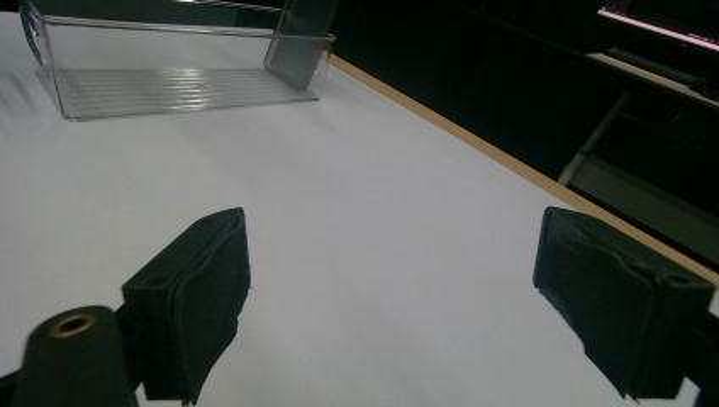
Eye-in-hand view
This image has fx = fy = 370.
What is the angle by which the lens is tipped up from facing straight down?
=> About 56°.
